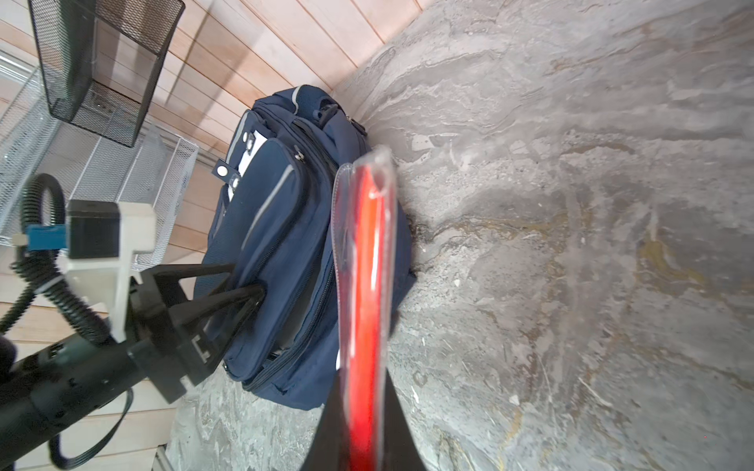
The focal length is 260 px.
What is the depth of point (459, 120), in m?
0.282
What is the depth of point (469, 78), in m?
0.290
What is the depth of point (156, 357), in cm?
19.5
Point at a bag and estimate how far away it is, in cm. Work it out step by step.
Pixel: (297, 136)
Edge pixels: (255, 394), (302, 86)
Size in the image = sqrt((302 - 255)**2 + (394 - 86)**2) = 312 px
True size ~ 37.8 cm
Distance = focal length * true size / size in the image = 260 * 37.8 / 312 = 31.5 cm
